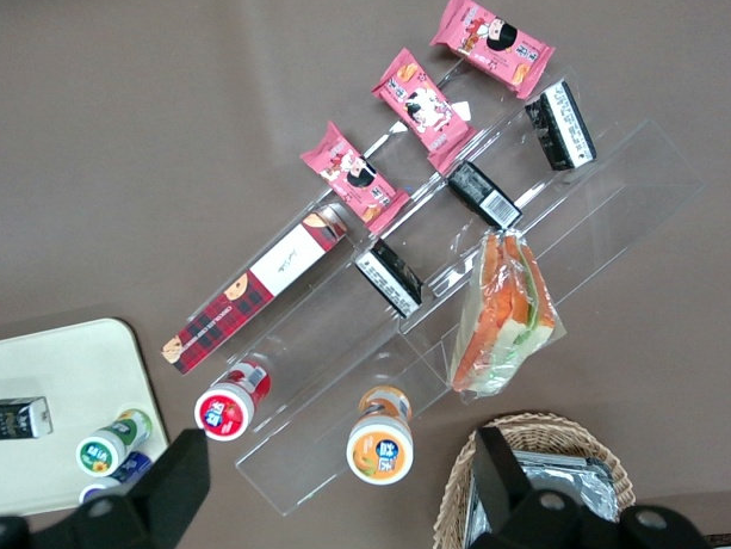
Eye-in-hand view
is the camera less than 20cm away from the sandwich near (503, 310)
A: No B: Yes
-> A
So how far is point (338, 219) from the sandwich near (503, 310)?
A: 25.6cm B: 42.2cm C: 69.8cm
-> A
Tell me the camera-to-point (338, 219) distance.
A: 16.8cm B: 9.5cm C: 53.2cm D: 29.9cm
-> C
